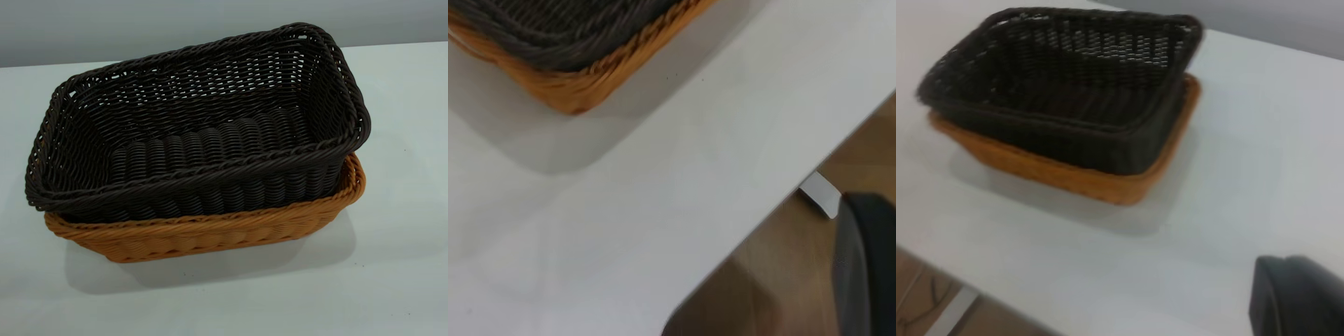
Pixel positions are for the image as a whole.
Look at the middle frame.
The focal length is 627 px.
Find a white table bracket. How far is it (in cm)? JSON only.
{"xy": [822, 194], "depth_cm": 137.5}
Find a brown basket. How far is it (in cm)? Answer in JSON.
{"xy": [599, 74], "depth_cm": 38.0}
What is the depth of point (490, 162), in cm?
41.8
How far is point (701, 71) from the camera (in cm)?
48.1
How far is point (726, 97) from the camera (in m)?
0.469
